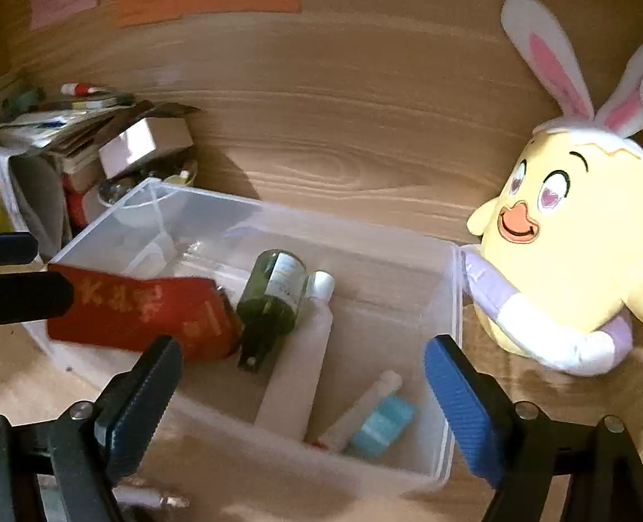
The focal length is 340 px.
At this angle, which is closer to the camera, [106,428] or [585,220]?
[106,428]

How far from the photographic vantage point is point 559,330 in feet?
0.532

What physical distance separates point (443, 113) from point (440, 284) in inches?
5.90

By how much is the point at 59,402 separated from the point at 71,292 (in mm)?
146

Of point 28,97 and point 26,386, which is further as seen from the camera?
point 28,97

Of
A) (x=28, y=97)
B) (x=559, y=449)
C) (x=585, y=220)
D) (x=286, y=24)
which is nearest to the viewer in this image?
(x=559, y=449)

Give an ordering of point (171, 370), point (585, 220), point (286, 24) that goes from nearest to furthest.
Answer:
point (171, 370), point (585, 220), point (286, 24)

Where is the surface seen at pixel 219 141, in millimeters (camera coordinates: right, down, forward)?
(-106, -126, 337)

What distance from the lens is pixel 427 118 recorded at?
276 mm

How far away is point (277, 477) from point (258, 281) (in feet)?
0.427

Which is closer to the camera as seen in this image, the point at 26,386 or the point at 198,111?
the point at 26,386

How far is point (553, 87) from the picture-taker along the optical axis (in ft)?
0.660

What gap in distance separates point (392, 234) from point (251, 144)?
0.606ft

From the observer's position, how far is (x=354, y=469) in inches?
4.63

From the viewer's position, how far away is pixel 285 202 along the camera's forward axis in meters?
0.365

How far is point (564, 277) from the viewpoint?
0.552 feet

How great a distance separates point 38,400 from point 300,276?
9.04 inches

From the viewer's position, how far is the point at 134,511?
13.4 centimetres

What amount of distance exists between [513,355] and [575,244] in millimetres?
118

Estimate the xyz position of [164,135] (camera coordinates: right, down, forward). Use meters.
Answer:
(-0.150, -0.120, 0.290)

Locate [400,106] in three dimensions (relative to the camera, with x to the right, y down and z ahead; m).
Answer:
(0.071, -0.134, 0.276)

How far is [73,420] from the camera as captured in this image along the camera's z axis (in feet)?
0.199

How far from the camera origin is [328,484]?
0.557 ft
